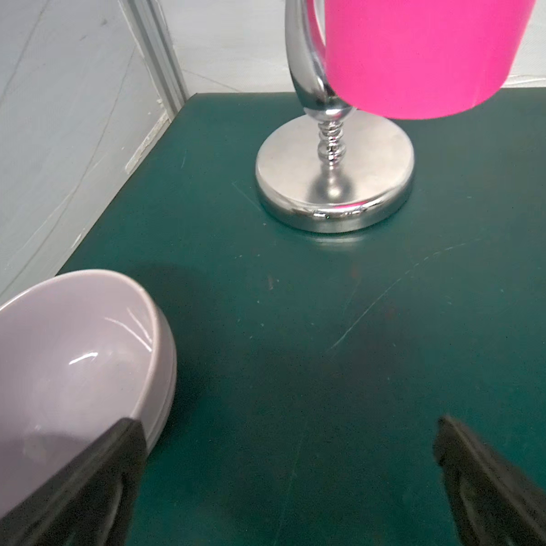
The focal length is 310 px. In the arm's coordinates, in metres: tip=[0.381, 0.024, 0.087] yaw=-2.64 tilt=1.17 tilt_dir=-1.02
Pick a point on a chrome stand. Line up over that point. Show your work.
Chrome stand: at (334, 174)
Going straight down, the gripper lands at: (308, 475)
Gap right in the image: about 0.032 m
Gap up in the image: about 0.200 m
Image right, in the arm's axes = (cos(yaw), sin(yaw)) = (cos(-2.64), sin(-2.64)) = (-0.877, -0.481)
Image up, in the arm's axes = (-sin(yaw), cos(yaw)) = (0.481, -0.877)
Move = gap right * image right + gap up * image up = 0.032 * (-0.877, -0.481) + 0.200 * (0.481, -0.877) = (0.068, -0.191) m
New position = tip + move = (0.381, 0.024) + (0.068, -0.191) = (0.449, -0.167) m
Length of the move = sqrt(0.068^2 + (-0.191)^2) = 0.203 m
Lined up before moving (within 0.02 m)? 0.203 >= 0.02, so no
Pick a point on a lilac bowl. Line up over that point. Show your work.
Lilac bowl: at (37, 378)
Going straight down, the gripper lands at: (308, 475)
Gap right in the image: about -0.155 m
Gap up in the image: about 0.045 m
Image right, in the arm's axes = (cos(yaw), sin(yaw)) = (cos(-2.64), sin(-2.64)) = (-0.877, -0.481)
Image up, in the arm's axes = (-sin(yaw), cos(yaw)) = (0.481, -0.877)
Move = gap right * image right + gap up * image up = -0.155 * (-0.877, -0.481) + 0.045 * (0.481, -0.877) = (0.158, 0.035) m
New position = tip + move = (0.381, 0.024) + (0.158, 0.035) = (0.539, 0.059) m
Length of the move = sqrt(0.158^2 + 0.035^2) = 0.162 m
Lined up before moving (within 0.02 m)? 0.162 >= 0.02, so no
